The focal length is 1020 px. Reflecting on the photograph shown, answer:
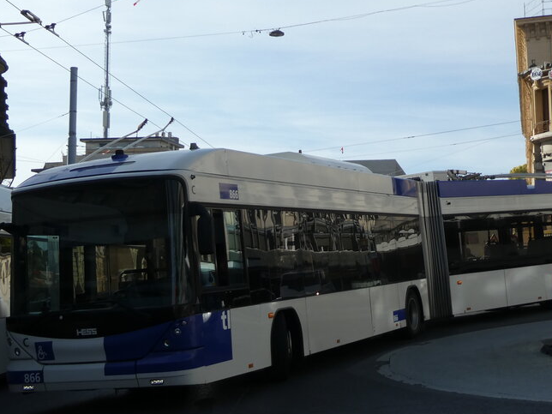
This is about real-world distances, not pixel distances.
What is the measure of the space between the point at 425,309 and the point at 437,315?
584 millimetres

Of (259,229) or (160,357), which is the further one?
(259,229)

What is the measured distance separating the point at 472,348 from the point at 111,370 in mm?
7068

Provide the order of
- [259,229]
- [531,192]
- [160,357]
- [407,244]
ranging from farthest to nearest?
[531,192], [407,244], [259,229], [160,357]

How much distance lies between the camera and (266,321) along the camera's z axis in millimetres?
12981

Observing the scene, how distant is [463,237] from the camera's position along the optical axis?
21.1 metres

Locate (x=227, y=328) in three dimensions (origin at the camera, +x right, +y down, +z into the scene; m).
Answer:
(-0.55, 1.39, 11.87)

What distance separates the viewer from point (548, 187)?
76.4ft

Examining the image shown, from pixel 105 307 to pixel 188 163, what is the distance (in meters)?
1.87

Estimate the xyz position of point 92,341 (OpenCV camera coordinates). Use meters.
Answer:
(-1.98, 1.45, 11.27)

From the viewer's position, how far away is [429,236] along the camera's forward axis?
20296mm

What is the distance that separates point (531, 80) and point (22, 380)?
48105 mm

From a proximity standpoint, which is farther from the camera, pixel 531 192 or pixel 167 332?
pixel 531 192

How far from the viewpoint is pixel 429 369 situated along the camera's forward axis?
45.5 ft

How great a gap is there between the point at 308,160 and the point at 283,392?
4.60 metres

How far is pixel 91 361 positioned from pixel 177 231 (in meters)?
1.65

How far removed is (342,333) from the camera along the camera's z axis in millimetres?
15355

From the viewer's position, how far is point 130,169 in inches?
462

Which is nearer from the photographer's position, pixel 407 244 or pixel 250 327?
pixel 250 327

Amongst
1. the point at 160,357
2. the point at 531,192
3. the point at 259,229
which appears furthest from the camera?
the point at 531,192

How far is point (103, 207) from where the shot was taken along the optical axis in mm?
11642

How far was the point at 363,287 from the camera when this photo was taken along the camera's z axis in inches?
643

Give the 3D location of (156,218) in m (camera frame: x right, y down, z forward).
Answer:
(-1.32, 0.12, 11.44)
